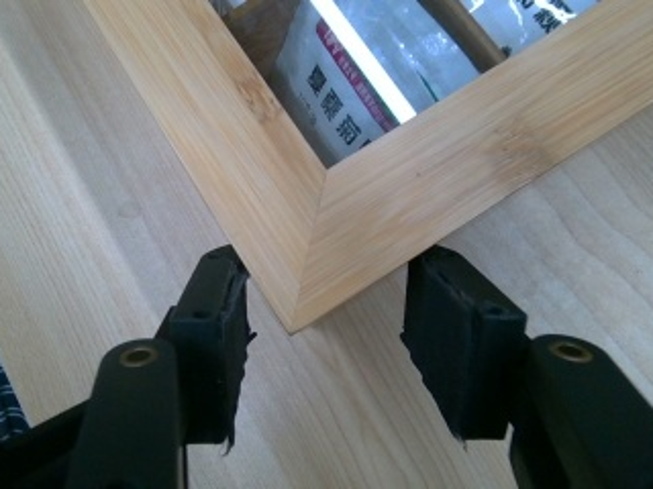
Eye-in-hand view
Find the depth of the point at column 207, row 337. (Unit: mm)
About 70 mm
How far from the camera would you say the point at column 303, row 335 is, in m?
About 0.177 m
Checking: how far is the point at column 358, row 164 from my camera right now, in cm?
About 8.6 cm
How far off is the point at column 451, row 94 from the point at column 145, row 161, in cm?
About 14.5 cm
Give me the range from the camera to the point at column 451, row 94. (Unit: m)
About 0.089 m
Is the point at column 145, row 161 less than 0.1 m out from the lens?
No
